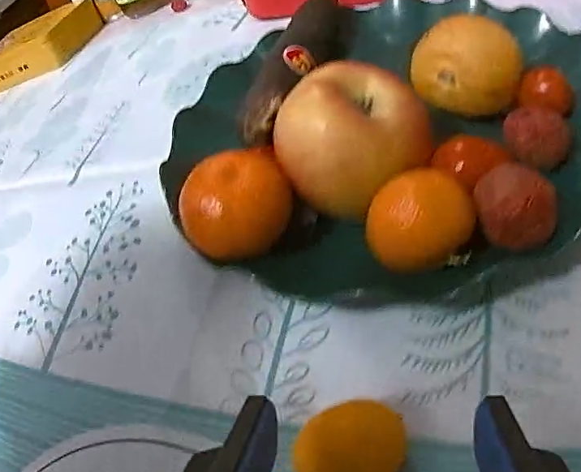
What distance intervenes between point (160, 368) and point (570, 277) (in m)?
0.176

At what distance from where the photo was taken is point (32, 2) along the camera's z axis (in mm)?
1406

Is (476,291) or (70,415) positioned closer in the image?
(476,291)

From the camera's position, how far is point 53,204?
32.3 centimetres

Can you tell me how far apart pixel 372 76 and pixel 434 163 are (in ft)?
0.144

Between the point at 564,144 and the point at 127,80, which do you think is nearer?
the point at 564,144

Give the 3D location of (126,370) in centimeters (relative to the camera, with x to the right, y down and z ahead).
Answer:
(-7.6, 5.9, 21.2)

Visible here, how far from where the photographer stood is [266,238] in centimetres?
19.5

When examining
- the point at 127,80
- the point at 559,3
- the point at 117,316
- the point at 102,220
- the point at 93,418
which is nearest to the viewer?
the point at 93,418

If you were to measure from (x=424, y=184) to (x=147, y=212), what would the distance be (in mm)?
171

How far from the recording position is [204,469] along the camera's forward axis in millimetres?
91

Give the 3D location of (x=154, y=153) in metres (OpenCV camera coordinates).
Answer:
(-0.091, -0.055, 0.316)

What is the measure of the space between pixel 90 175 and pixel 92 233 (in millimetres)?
62

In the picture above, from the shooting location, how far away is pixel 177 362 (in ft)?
0.672

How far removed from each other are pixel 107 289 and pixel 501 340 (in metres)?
0.193

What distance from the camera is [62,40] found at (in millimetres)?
518

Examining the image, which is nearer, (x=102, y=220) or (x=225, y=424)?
(x=225, y=424)

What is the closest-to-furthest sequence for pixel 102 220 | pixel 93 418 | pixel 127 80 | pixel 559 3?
1. pixel 93 418
2. pixel 102 220
3. pixel 559 3
4. pixel 127 80

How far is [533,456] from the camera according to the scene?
0.081m

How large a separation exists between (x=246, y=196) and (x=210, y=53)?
25.4 cm

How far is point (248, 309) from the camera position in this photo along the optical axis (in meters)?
0.211

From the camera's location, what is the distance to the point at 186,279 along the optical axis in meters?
0.235

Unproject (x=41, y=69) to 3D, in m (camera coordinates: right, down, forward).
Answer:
(-0.311, -0.206, 0.531)
